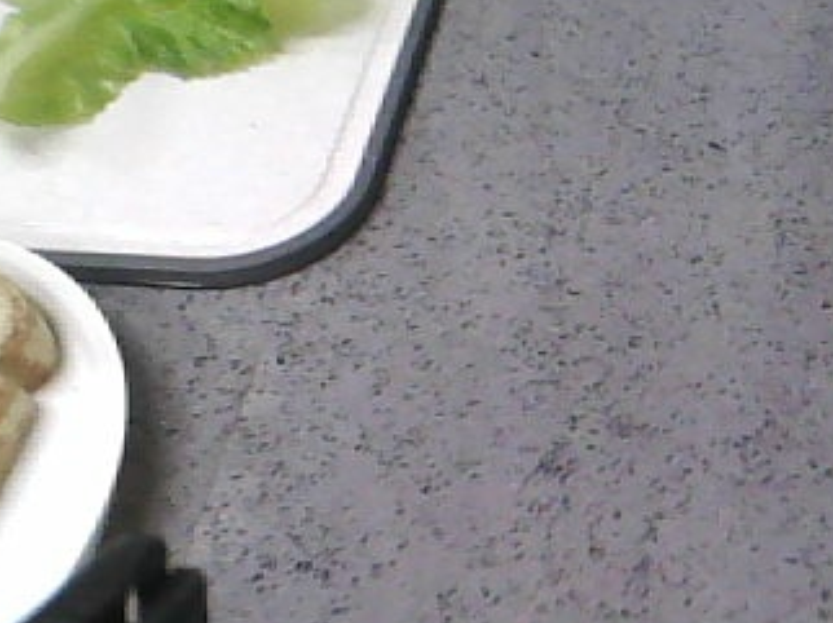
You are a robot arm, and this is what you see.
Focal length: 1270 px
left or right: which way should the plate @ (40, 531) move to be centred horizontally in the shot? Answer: Right.
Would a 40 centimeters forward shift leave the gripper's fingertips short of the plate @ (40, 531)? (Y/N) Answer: N.
